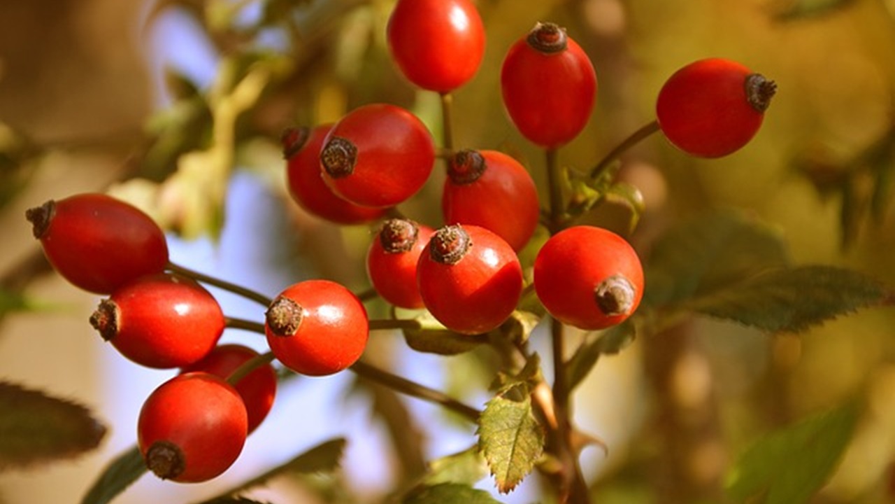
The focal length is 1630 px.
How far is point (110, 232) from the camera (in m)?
0.217
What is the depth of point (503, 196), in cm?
21.3
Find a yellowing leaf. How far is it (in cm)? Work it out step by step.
Location: (510, 439)
Endpoints: (509, 390), (510, 491)
Size in the image = sqrt((510 - 509)^2 + (491 - 390)^2) = 101 px
True size: about 1.3 cm
Distance from the camera = focal length * true size / size in the image = 1630 * 1.3 / 101 = 21.0 cm
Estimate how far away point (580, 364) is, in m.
0.239
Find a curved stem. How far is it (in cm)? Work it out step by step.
Location: (414, 389)
Endpoints: (352, 365), (480, 414)
Size in the image = sqrt((480 - 352)^2 + (414 - 365)^2) = 137 px
True size: about 1.9 cm
Distance from the camera = focal length * true size / size in the image = 1630 * 1.9 / 137 = 22.6 cm
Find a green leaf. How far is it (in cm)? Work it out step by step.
Location: (794, 297)
Endpoints: (692, 306), (885, 289)
Size in the image = sqrt((885 - 692)^2 + (306 - 289)^2) = 194 px
True size: about 2.8 cm
Distance from the camera = focal length * true size / size in the image = 1630 * 2.8 / 194 = 23.5 cm
